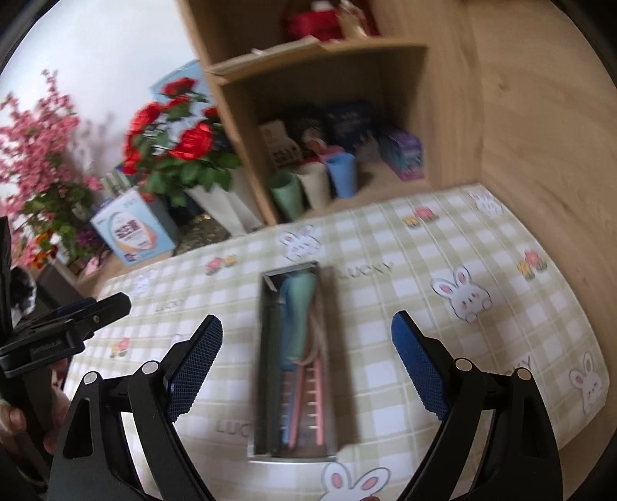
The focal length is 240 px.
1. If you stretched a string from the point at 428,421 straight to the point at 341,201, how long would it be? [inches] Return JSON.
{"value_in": 20.4}
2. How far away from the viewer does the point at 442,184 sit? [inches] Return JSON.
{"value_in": 19.0}
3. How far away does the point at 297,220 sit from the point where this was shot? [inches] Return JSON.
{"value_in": 22.9}
